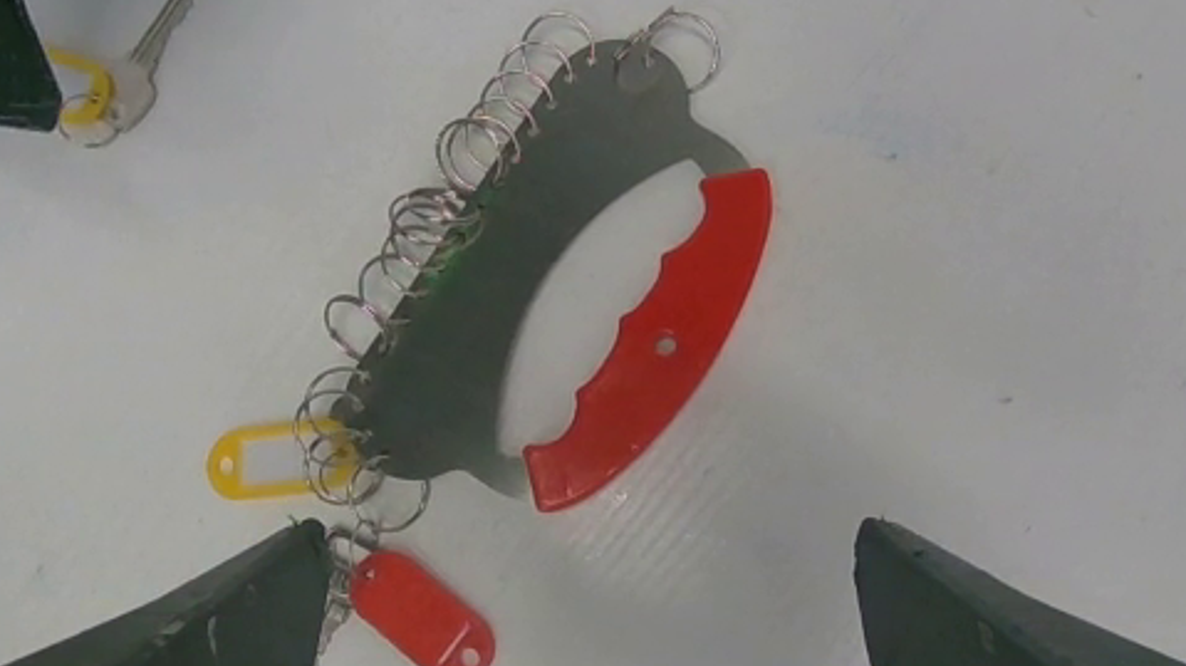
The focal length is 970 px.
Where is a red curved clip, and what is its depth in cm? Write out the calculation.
Pixel: (674, 335)
Opposite edges: (550, 510), (769, 180)
Size in the image = sqrt((769 - 550)^2 + (510 - 180)^2) = 396 px
Real size: about 11.6 cm
Depth = focal length * real size / size in the image = 970 * 11.6 / 396 = 28.4 cm
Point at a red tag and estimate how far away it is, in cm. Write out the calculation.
Pixel: (399, 595)
Opposite edges: (396, 647), (448, 587)
Size in the image = sqrt((448 - 396)^2 + (647 - 587)^2) = 79 px
Real size: about 2.3 cm
Depth = focal length * real size / size in the image = 970 * 2.3 / 79 = 28.2 cm
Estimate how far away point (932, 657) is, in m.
0.117
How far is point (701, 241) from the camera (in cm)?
28.4
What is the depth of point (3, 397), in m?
0.310
